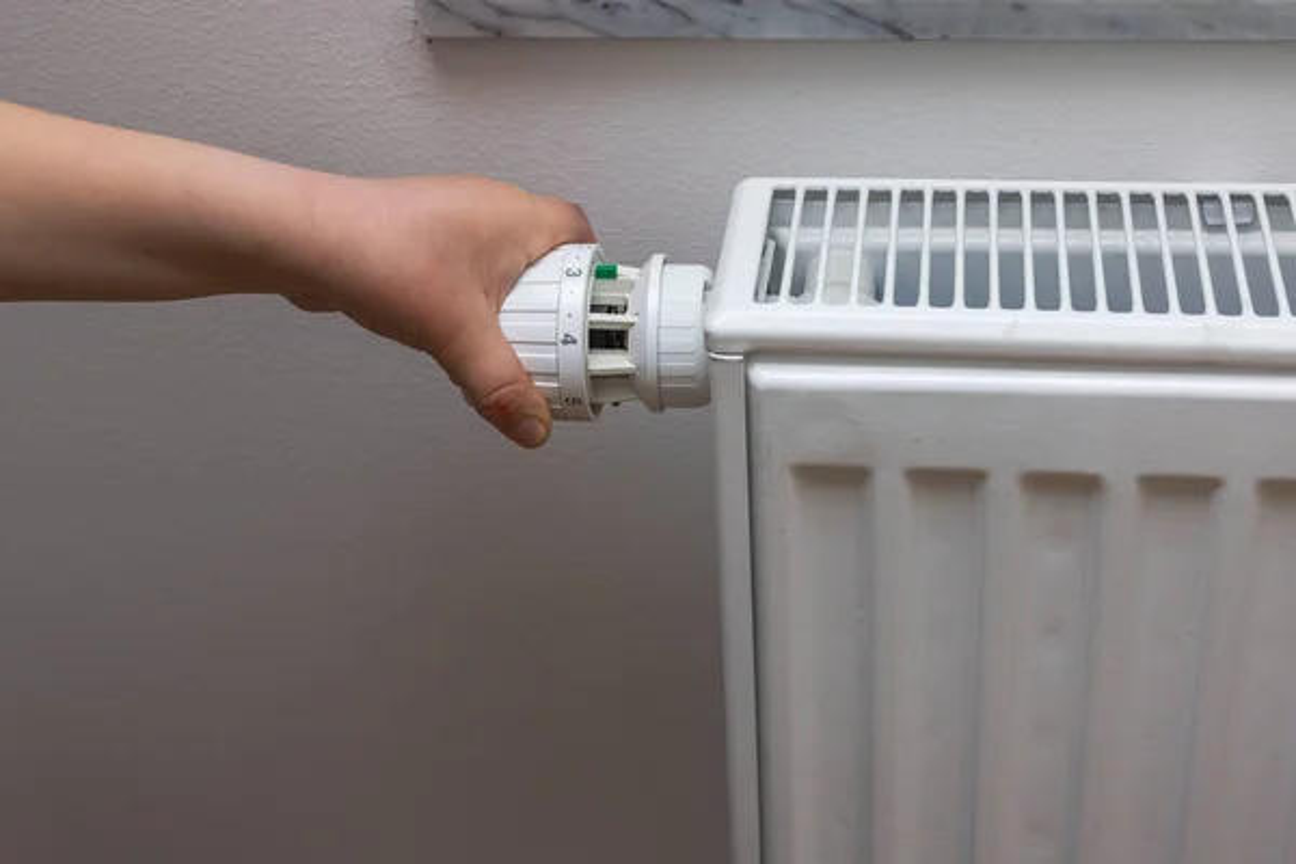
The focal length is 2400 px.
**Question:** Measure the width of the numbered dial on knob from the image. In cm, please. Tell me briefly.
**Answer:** I'd put it at 5.2 centimetres.

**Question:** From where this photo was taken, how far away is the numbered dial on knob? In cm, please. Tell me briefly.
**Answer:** Approximately 83.1 centimetres.

